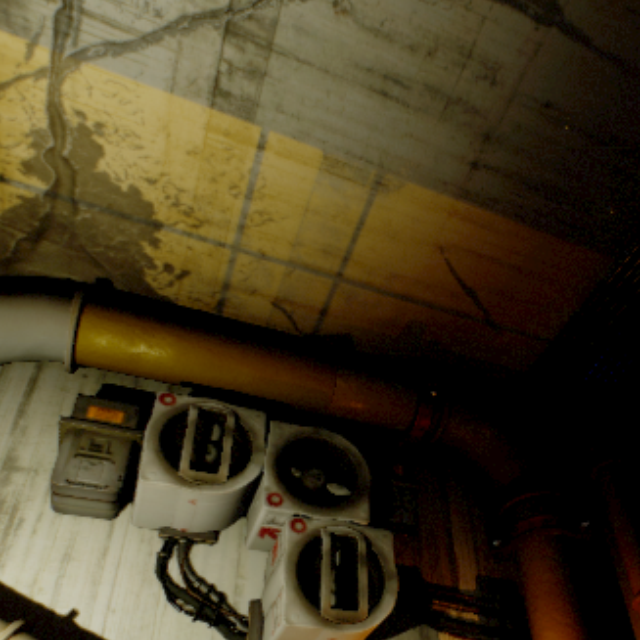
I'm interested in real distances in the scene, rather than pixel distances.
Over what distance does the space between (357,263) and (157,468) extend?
7.79 feet

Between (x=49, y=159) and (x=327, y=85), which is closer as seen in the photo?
(x=327, y=85)

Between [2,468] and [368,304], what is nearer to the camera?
[2,468]

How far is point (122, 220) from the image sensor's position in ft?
17.6

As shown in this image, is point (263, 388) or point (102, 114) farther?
point (263, 388)

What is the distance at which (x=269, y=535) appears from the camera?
4558 millimetres

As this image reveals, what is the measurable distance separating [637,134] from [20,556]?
17.1ft

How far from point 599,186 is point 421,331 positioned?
1.99 m

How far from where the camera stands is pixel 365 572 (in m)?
4.06

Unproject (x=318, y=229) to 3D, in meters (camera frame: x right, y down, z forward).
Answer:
(0.02, -0.67, 5.33)

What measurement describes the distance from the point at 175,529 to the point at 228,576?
519 millimetres

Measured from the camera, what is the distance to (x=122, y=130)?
16.1 feet

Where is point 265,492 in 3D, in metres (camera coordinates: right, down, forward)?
(-0.38, 1.24, 4.40)

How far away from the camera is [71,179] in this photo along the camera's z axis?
5.16 metres

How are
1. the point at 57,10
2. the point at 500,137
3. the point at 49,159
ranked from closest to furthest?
1. the point at 57,10
2. the point at 500,137
3. the point at 49,159

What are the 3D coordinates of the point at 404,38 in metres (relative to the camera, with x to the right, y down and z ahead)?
(0.58, -1.74, 4.38)

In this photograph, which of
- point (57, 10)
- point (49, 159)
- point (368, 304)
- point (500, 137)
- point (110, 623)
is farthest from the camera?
point (368, 304)

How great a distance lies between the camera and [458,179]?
4975 millimetres

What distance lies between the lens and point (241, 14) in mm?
4372

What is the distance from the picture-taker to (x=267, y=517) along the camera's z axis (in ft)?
14.4

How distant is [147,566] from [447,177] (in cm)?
361

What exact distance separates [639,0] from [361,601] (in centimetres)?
423

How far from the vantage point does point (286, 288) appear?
18.8ft
